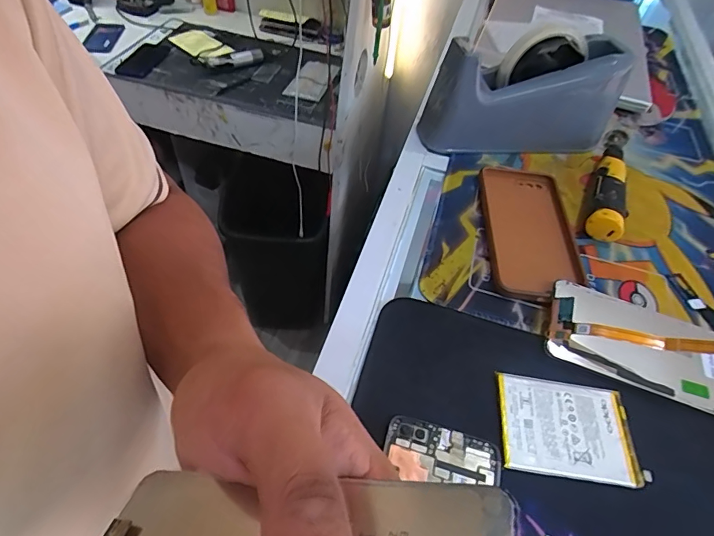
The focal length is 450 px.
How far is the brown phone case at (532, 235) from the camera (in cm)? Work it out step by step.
Edge pixels: (521, 170), (541, 302)
True size parallel to the image plane ≈ 12.2 cm
Apparent size = √((541 − 521)² + (302 − 170)²) = 134 px
Depth = focal length × true size / apparent size = 450 × 12.2 / 134 = 41.0 cm
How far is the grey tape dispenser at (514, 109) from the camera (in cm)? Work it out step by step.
Edge pixels: (429, 94), (622, 92)
True size parallel to the image plane ≈ 19.9 cm
Apparent size = √((622 − 429)² + (94 − 92)²) = 193 px
Depth = focal length × true size / apparent size = 450 × 19.9 / 193 = 46.4 cm
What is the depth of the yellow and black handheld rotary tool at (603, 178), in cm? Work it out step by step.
Edge pixels: (615, 129), (606, 242)
True size parallel to the image plane ≈ 11.6 cm
Apparent size = √((615 − 606)² + (242 − 129)²) = 113 px
Depth = focal length × true size / apparent size = 450 × 11.6 / 113 = 46.2 cm
